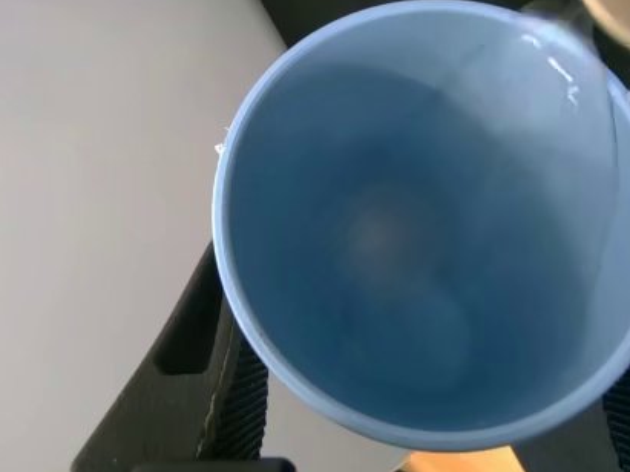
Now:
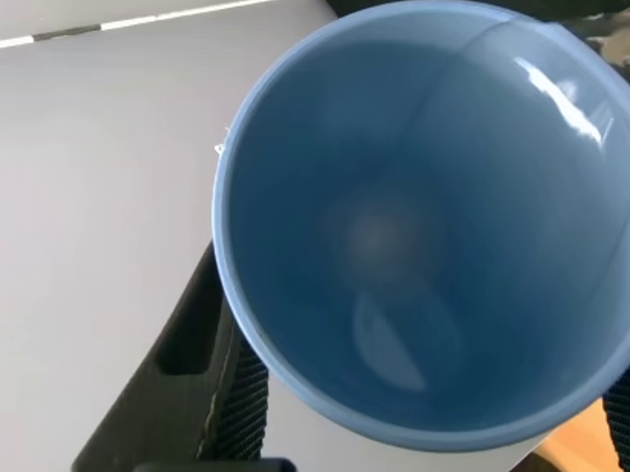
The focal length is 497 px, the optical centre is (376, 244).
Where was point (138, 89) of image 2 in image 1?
[6, 17]
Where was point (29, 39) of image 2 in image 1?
out of view
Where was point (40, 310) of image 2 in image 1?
out of view
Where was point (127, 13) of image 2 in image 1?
out of view
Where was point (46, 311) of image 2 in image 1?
out of view
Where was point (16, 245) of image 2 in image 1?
out of view
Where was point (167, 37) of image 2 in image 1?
out of view
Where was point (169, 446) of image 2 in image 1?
on the gripper
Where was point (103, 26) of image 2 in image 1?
out of view
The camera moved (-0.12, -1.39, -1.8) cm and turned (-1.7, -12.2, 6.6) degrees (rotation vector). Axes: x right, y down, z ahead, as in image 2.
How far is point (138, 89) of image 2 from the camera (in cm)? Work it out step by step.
Match in image 1: (6, 17)
Lens distortion: small
With the camera's turn undone = (6, 17) rotated by (1.7, 12.2, -6.6) degrees = (126, 62)
Shift in y = 62 − 89 = -27 px
Pixels from centre = 62 − 244 = -182 px
Depth = (focal length × move down − pixels from centre × move ahead) ÷ shift = (497 × (-1.39) − (-182) × (-1.8)) ÷ (-27) = (-690.83 − 327.6) ÷ (-27) = -1018.43 ÷ (-27) = 37.7 cm
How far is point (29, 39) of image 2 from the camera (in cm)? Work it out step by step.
Match in image 1: out of view, so can't triangulate
Depth ≈ 36.0 cm
